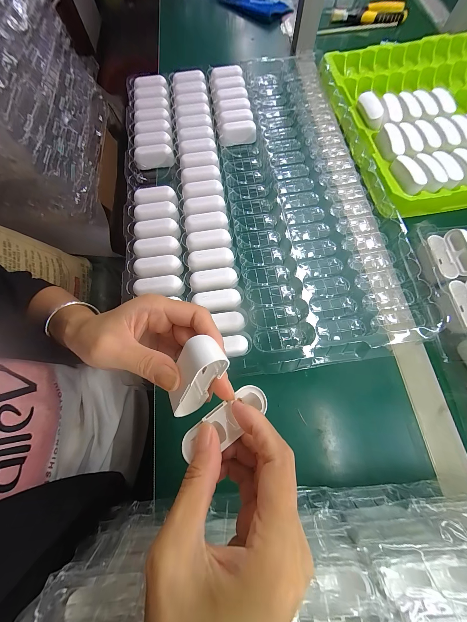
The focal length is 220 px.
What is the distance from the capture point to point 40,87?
1.908 feet

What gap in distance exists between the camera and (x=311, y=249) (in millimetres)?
323

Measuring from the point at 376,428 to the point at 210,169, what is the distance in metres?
0.440

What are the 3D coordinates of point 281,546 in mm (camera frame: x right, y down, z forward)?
(21, 101, 93)

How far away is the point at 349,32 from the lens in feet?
1.704

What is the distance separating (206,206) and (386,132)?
31.3cm

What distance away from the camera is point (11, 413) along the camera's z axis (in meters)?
0.188

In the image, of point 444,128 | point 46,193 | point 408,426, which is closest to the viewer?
point 408,426

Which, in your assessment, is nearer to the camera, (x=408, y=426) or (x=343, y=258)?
(x=408, y=426)

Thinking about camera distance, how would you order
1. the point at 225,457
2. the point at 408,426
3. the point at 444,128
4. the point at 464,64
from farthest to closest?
the point at 464,64, the point at 444,128, the point at 408,426, the point at 225,457

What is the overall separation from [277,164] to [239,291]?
0.257 metres

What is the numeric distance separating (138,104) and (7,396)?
1.636 ft

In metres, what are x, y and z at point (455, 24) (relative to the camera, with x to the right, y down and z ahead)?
(0.465, -0.600, 0.458)

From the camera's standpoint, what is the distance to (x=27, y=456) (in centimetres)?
18.9

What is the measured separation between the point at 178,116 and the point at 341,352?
0.475 metres

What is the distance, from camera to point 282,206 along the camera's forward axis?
34.5cm

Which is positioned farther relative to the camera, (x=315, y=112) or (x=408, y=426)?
(x=315, y=112)

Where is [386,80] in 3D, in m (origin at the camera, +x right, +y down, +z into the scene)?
(0.294, -0.443, 0.420)

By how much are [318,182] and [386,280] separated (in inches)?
7.62

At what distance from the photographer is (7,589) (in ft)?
0.423

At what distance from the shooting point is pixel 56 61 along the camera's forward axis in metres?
0.660

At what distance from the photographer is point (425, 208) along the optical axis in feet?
1.090

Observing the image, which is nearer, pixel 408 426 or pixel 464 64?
pixel 408 426
